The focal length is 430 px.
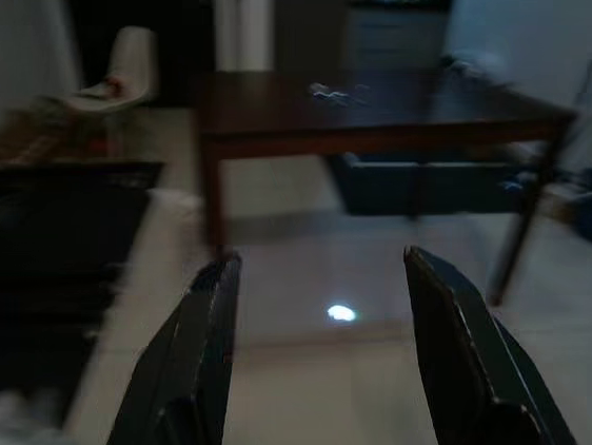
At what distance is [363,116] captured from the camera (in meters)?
0.973

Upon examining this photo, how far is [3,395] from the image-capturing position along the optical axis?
3.299 feet

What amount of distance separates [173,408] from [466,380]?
1.98 inches

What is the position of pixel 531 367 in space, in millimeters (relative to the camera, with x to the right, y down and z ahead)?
(42, 26, 78)

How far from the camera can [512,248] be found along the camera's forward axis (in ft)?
4.262

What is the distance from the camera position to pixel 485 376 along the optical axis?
71 millimetres

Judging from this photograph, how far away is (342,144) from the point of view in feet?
3.049

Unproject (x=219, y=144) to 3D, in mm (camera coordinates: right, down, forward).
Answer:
(-160, -162, 893)

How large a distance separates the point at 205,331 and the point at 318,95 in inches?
42.29

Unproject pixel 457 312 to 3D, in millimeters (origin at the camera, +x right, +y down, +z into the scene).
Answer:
(30, 17, 82)

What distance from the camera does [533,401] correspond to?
7.1cm

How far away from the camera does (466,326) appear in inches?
3.08

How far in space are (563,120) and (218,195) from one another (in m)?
0.839

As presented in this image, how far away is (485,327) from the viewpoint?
0.256ft

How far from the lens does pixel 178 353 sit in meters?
0.075

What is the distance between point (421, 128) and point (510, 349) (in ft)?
3.061

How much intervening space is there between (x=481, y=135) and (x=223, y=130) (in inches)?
23.13
